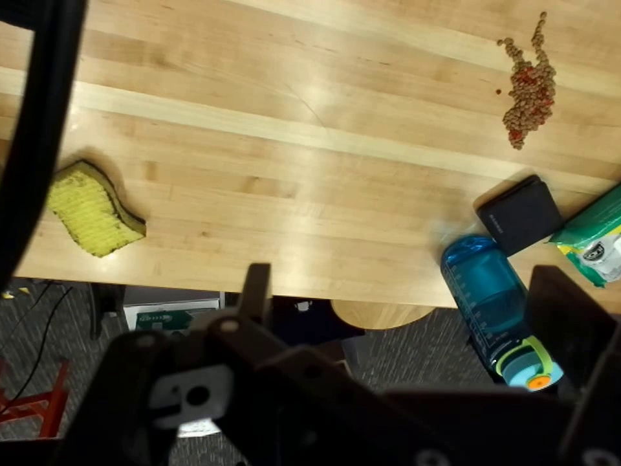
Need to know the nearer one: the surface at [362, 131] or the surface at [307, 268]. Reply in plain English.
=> the surface at [362, 131]
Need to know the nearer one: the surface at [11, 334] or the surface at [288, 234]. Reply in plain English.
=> the surface at [288, 234]
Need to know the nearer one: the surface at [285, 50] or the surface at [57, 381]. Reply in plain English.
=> the surface at [285, 50]
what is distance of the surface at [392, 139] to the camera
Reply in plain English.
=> About 54.8 centimetres.
